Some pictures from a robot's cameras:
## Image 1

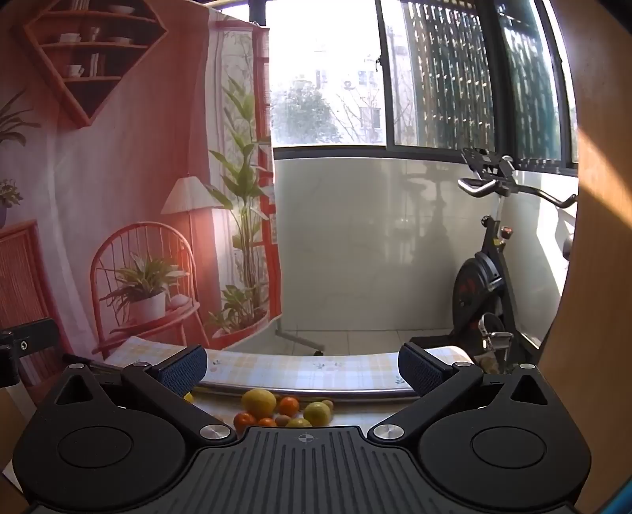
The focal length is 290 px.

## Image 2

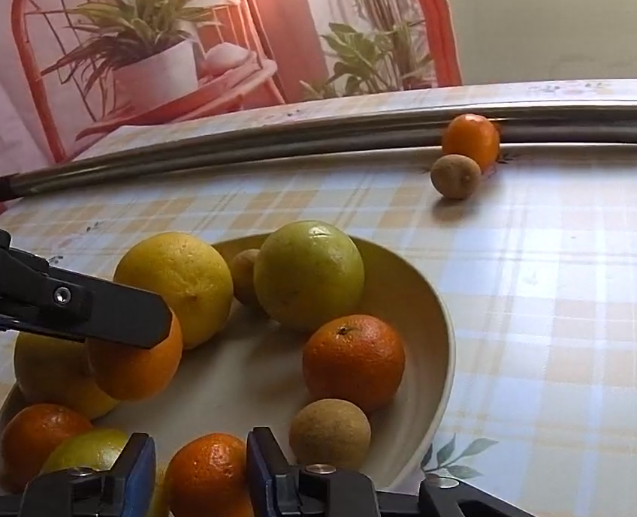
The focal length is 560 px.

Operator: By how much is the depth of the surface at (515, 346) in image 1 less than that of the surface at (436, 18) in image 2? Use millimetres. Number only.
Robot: 340
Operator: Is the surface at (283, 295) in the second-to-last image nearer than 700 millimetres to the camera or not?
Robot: no
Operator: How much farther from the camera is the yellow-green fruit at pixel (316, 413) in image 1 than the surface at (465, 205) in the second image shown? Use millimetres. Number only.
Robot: 141
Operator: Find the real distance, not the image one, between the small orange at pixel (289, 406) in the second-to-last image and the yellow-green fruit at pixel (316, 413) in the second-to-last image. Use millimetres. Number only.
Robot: 60
